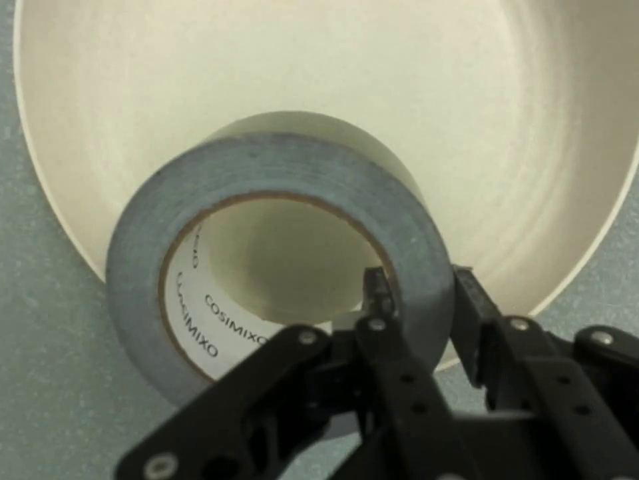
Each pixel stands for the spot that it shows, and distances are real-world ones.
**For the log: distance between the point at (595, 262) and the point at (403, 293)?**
Approx. 13.7 cm.

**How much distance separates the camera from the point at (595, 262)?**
Approx. 23.7 cm.

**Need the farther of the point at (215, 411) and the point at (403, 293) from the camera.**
The point at (403, 293).

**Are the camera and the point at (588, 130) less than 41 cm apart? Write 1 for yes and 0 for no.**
1

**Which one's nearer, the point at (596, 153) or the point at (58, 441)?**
The point at (596, 153).

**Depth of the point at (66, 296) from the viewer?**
Approx. 28.2 cm.

